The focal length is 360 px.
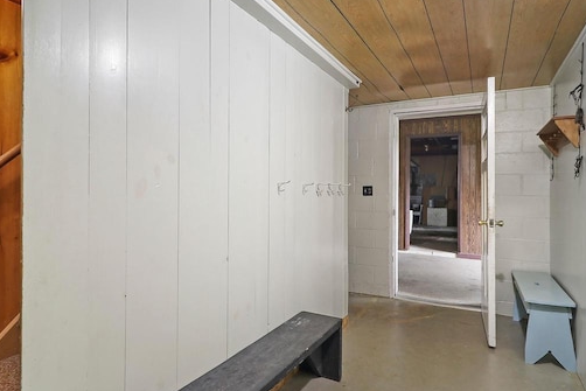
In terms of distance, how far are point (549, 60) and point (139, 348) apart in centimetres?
337

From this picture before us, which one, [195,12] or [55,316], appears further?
[195,12]

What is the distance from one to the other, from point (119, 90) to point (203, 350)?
3.86ft

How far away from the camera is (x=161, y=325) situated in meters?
1.42

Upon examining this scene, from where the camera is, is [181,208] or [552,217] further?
[552,217]

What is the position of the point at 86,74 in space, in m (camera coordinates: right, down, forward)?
(-0.66, -0.39, 1.14)

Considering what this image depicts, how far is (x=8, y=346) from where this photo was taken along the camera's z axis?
172 centimetres

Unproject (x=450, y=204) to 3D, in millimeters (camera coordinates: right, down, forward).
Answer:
(4394, 260, 9945)

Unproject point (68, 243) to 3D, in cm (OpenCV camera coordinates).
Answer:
(-69, 15, 110)

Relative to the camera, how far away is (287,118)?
2.38 metres

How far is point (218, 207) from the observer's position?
5.63 feet

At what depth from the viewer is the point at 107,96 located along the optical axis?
1209 millimetres

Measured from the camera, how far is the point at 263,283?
6.90ft

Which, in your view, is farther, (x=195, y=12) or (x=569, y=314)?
(x=569, y=314)

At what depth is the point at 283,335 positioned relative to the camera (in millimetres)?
2092

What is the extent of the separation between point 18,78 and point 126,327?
1.51m

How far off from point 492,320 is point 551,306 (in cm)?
42

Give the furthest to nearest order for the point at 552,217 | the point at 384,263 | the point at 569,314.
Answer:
the point at 384,263 → the point at 552,217 → the point at 569,314

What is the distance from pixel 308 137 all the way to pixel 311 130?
0.07m

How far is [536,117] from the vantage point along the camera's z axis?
347cm

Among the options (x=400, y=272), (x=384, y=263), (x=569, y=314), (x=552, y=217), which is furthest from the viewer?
(x=400, y=272)

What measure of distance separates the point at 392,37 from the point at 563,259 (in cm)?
223

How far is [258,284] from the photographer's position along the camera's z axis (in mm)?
2053
